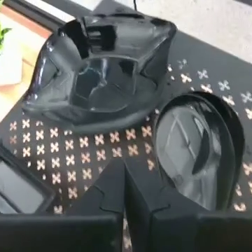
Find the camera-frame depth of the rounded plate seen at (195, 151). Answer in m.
About 0.138 m.
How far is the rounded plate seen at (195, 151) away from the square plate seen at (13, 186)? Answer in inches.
About 4.7 in.
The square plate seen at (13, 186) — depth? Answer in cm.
About 14.3 cm.
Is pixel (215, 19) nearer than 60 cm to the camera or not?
No.
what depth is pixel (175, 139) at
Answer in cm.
About 14.1 cm.
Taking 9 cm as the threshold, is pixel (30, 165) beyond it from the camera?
Yes.
